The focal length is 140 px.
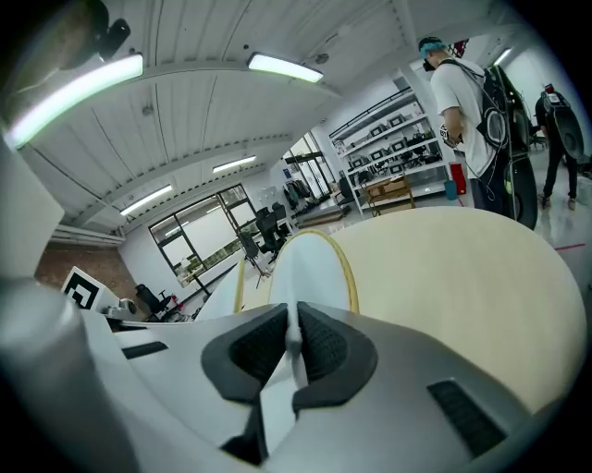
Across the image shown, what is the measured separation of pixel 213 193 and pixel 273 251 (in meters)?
3.18

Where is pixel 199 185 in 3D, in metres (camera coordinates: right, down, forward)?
(-2.946, -1.508, 3.850)

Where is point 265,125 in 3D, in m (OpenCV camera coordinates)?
(-0.616, -2.517, 2.778)

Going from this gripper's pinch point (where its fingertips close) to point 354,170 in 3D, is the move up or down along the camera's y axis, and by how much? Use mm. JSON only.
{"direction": "up", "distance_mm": 1395}

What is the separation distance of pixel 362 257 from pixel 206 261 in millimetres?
4848

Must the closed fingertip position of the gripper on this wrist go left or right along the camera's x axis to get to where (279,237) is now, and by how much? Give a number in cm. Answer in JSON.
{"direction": "left", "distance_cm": 24.2}

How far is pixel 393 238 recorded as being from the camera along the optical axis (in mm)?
459

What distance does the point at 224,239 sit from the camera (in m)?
4.55

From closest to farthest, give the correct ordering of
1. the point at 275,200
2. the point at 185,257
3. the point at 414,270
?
the point at 414,270 < the point at 185,257 < the point at 275,200

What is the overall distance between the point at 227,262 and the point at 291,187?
3722 mm

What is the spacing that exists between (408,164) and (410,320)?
10.678 ft

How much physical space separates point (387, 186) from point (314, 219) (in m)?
2.53

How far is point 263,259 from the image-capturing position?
265.1 cm

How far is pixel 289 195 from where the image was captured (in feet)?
18.04

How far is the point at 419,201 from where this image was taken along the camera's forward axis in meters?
2.11

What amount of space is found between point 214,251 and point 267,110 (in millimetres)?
4271

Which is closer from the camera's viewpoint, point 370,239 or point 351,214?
point 370,239

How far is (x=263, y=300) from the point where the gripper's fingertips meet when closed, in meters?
0.47

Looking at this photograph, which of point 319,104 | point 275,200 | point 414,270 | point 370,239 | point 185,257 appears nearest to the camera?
point 414,270

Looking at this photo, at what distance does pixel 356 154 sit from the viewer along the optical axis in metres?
2.79

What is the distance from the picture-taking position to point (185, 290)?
3471mm

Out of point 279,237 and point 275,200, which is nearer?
point 279,237

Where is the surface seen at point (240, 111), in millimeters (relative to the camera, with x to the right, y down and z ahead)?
(-923, -2148, 1929)

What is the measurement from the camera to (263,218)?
252.3 cm

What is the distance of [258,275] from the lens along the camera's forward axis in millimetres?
2813

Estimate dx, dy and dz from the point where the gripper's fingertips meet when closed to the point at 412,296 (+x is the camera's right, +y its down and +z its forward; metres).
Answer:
(0.265, 0.084, 0.127)

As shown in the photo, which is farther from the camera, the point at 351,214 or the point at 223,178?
the point at 223,178
